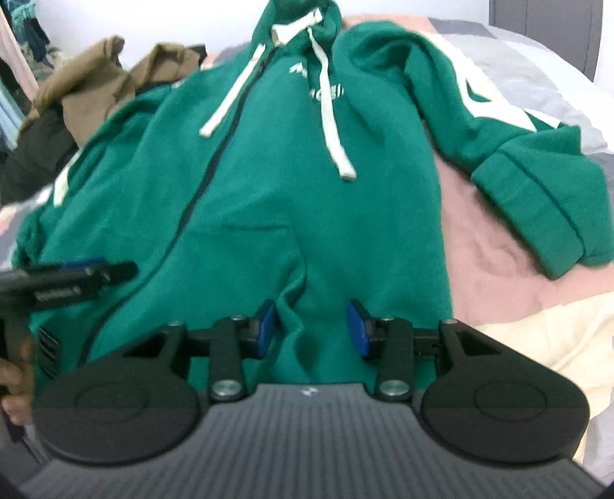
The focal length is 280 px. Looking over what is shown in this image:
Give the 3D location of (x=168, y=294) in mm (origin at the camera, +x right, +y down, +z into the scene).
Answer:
(-95, 37, 175)

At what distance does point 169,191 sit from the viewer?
0.252 m

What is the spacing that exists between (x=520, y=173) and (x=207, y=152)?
11.38 inches

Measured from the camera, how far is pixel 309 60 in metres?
0.365

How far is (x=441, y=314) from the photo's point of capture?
126mm

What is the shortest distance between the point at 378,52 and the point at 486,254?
0.741 ft

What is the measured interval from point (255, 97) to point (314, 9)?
1.404 feet

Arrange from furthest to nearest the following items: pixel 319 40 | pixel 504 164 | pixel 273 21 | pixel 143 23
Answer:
pixel 143 23 → pixel 273 21 → pixel 319 40 → pixel 504 164

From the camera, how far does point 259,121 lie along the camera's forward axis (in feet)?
0.863

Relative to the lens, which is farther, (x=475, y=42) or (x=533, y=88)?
(x=475, y=42)

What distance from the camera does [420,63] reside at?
0.734 feet

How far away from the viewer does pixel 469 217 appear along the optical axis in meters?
0.198

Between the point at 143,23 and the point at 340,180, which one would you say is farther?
the point at 143,23

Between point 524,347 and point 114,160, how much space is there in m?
0.445

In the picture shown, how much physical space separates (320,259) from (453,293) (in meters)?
0.091

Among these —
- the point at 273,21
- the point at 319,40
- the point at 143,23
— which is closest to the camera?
the point at 319,40

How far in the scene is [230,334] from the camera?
0.085 metres

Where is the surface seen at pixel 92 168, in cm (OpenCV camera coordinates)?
(-31.3, -10.2, 31.6)

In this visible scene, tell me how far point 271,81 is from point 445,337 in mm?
336

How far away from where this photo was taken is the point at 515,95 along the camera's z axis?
32.4 centimetres

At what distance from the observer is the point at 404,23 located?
494mm

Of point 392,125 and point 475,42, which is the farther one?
point 475,42

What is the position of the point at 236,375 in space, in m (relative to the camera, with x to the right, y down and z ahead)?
(-0.018, 0.033, 0.062)
